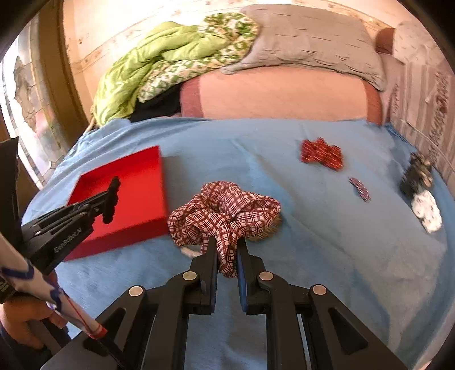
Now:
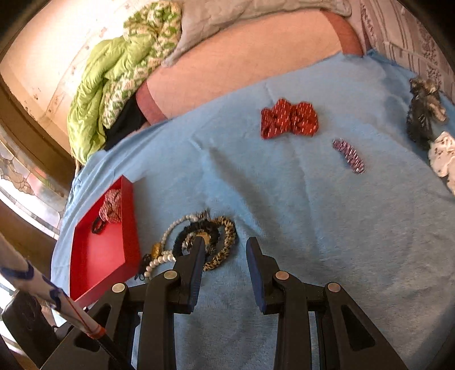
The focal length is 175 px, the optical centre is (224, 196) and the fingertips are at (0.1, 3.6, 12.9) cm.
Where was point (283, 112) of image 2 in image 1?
[321, 147]
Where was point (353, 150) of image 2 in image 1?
[363, 187]
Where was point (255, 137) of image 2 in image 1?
[294, 158]
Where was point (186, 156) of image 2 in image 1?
[230, 152]
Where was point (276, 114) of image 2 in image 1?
[316, 147]
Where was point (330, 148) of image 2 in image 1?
[347, 181]
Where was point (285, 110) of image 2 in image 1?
[323, 146]
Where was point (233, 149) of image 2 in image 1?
[276, 161]
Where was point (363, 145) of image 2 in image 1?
[370, 186]
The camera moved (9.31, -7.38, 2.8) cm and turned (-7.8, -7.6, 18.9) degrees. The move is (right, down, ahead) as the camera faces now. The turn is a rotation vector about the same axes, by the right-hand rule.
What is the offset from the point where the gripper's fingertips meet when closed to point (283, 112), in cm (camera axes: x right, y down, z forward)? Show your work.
Match in image 1: (321, 147)
Lens distortion: too large to triangulate
Depth ≈ 21.5 cm
Right of the camera ≈ 8.3 cm
Down from the camera ≈ -11.8 cm
Offset = (right, down, depth) - fingertips = (8.3, -11.8, 21.5) - (0.1, 3.6, 12.9) = (8.2, -15.4, 8.6) cm
Would the fingertips close on that exact spot? no
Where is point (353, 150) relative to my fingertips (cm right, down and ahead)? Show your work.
Match in image 1: (363, 187)
Lens distortion: too large to triangulate
Depth ≈ 16.4 cm
Right of the camera ≈ 15.7 cm
Down from the camera ≈ -5.6 cm
Offset = (right, down, depth) - fingertips = (15.7, -5.6, 16.4) - (0.1, 3.6, 12.9) = (15.6, -9.2, 3.5) cm
Would the fingertips close on that exact spot? no
